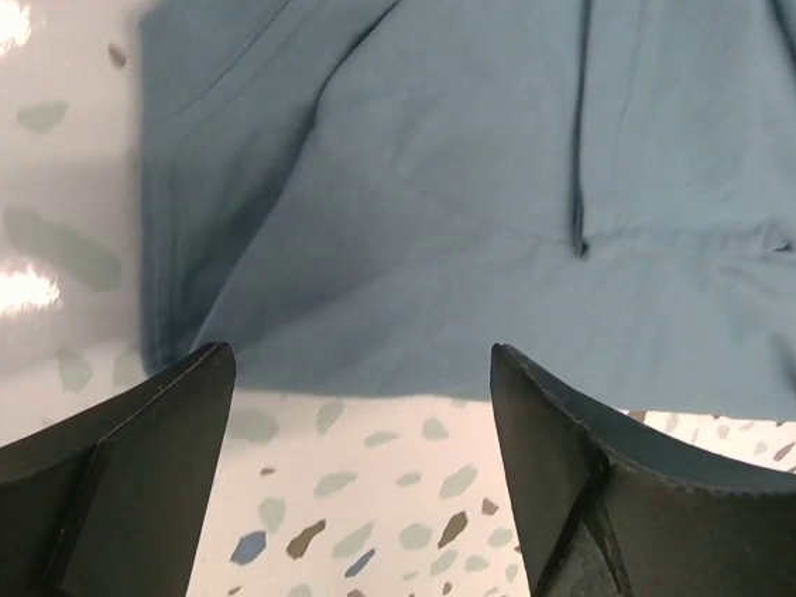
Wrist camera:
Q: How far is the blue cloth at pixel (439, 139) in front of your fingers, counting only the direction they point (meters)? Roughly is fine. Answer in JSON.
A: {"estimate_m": 0.07}
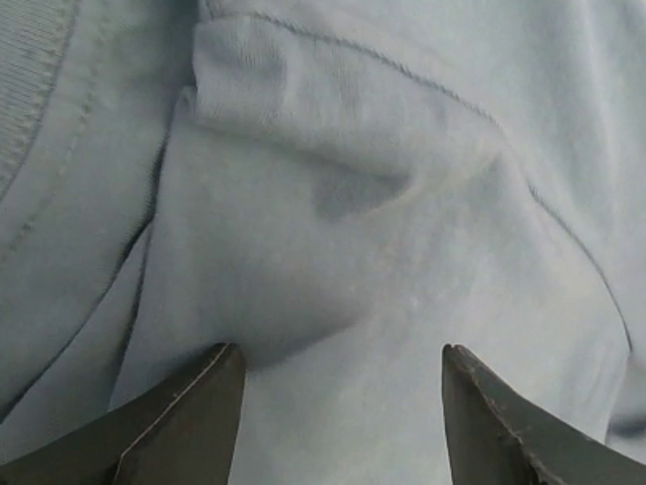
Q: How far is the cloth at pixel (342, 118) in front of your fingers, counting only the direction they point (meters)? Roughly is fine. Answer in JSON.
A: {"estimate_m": 0.03}
